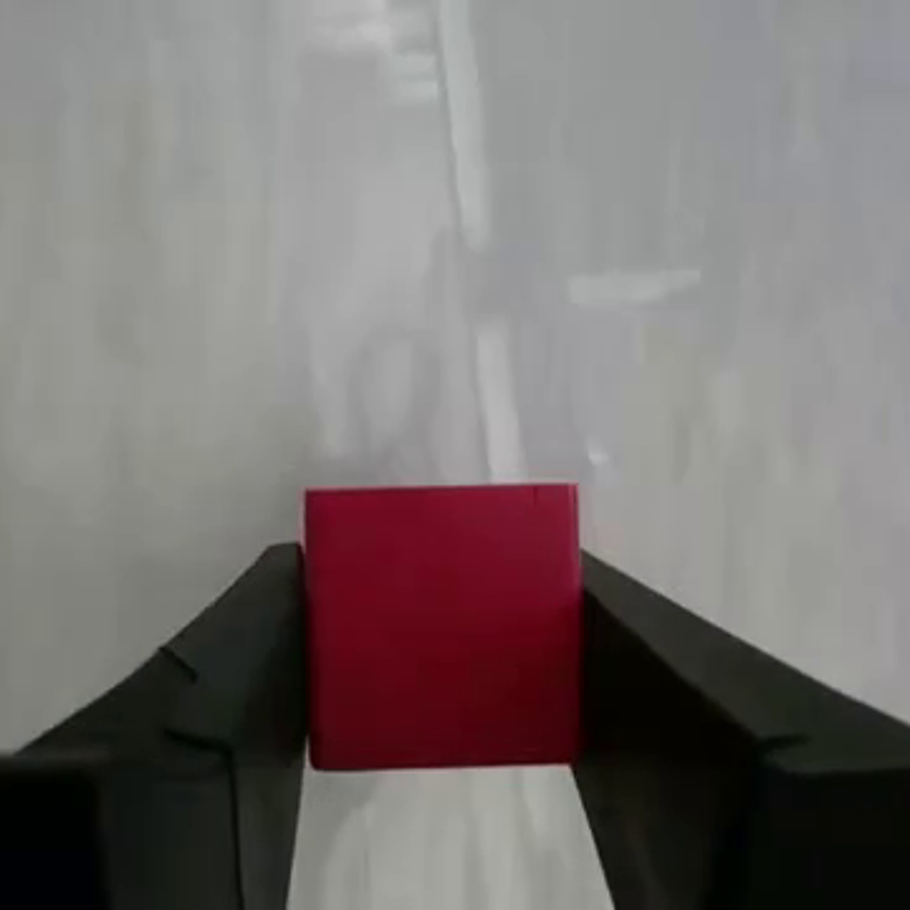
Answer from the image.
I'm about to grab the red block near [446, 567]. How wide is it?

Best guess: 0.029 metres.

The red block near [446, 567] is how far from the camera?

Looks like 0.087 metres.

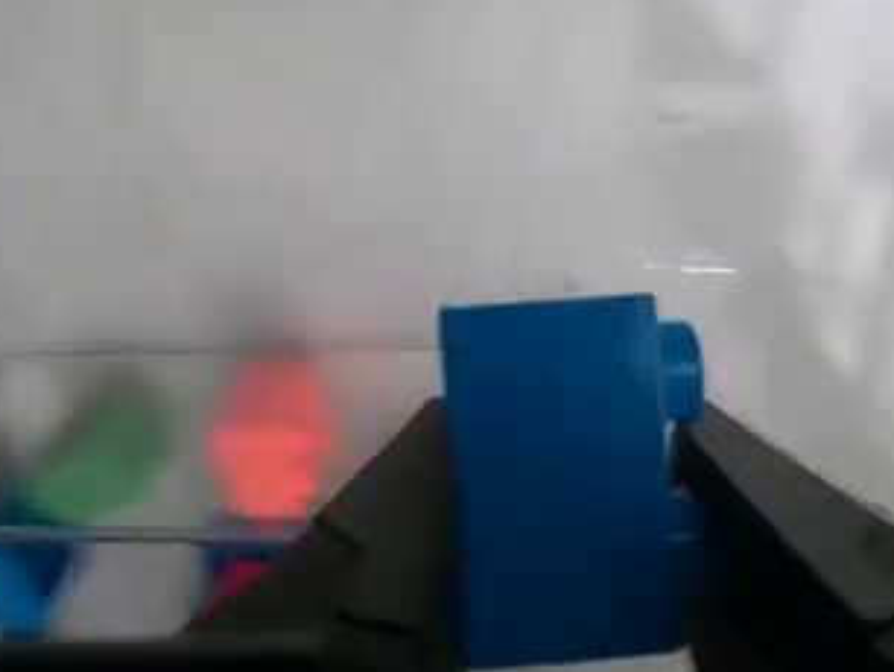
I'm about to grab the blue block near [571, 372]. How wide is it?

Best guess: 0.018 metres.

The blue block near [571, 372] is how far from the camera?

Looks like 0.081 metres.

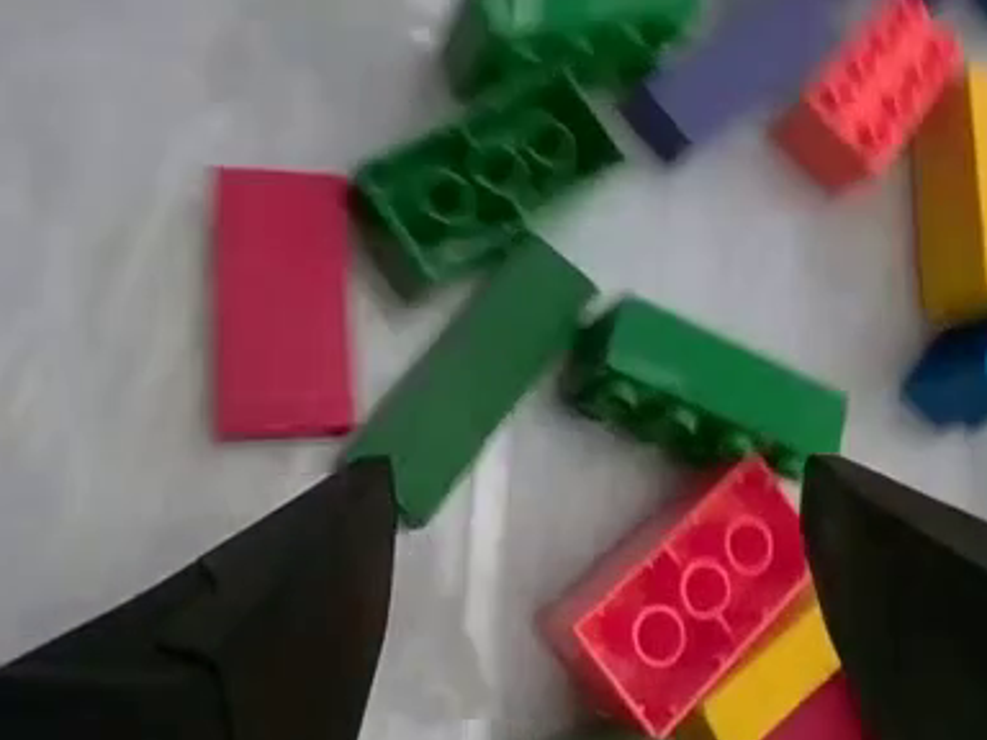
The green block near [507, 335] is how far from the camera?

Looks like 0.201 metres.

